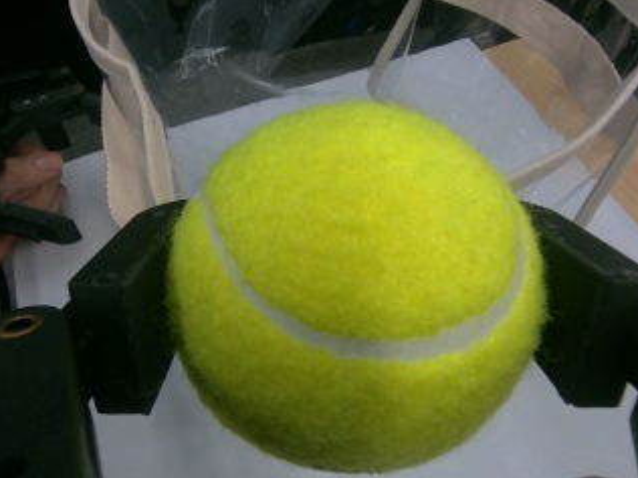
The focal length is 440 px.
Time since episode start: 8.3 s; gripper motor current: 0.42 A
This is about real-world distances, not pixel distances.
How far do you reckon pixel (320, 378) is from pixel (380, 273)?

1.7 cm.

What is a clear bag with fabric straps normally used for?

It is normally used for carrying things while letting their contents be seen.

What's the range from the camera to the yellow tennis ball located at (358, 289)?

6.4 cm.

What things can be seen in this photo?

There is a yellow-green tennis ball held between black gripper jaws, a clear plastic bag with beige straps, a white surface, some wood and part of a hand.

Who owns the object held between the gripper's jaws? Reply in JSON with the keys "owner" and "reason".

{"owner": null, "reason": "I can't tell who owns it from the photo."}

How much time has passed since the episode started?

8.3 seconds have passed since the episode started.

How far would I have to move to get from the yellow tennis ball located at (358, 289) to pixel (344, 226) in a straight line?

1.0 cm.

